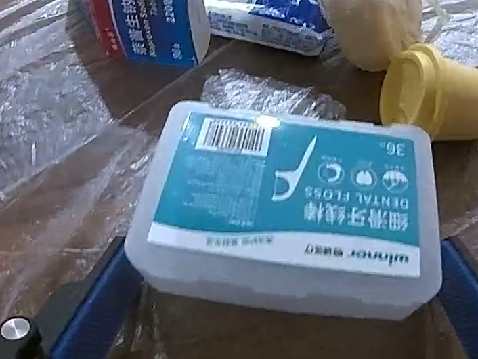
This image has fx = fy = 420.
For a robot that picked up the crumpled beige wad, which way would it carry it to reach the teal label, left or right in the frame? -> Left
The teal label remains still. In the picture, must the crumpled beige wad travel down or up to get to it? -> Down
